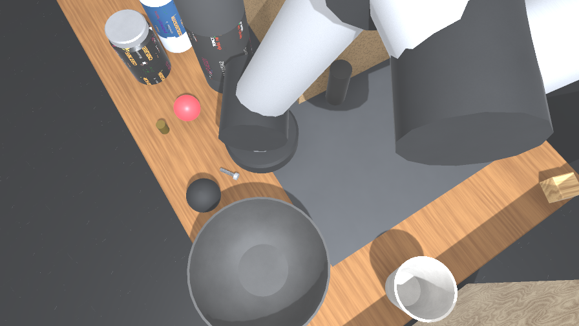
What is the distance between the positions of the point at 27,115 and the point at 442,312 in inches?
62.22

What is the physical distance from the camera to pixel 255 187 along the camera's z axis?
59.3 cm

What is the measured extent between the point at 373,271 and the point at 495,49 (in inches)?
16.05

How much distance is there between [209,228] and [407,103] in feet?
1.169

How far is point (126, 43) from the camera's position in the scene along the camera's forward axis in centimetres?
54.3

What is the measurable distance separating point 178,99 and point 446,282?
46.7cm

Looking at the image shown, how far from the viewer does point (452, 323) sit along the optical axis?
977mm

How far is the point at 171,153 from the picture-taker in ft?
2.011

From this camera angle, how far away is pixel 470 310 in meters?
0.980

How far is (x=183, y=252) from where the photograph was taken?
1.266 metres

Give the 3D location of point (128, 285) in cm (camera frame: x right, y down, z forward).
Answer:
(-52.6, 40.1, 123.4)

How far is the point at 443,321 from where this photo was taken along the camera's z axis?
1033mm

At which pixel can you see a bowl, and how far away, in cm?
(258, 266), 55.1 cm

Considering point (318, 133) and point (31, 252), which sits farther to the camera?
point (31, 252)

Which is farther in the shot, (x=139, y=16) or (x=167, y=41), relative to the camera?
(x=167, y=41)

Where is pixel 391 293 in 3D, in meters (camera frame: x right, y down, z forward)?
(0.130, 0.166, 0.478)

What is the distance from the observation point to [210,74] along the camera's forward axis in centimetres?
59.4

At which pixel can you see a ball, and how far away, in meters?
[203, 195], 0.538 meters

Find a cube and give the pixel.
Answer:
(560,187)

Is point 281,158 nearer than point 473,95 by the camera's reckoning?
No
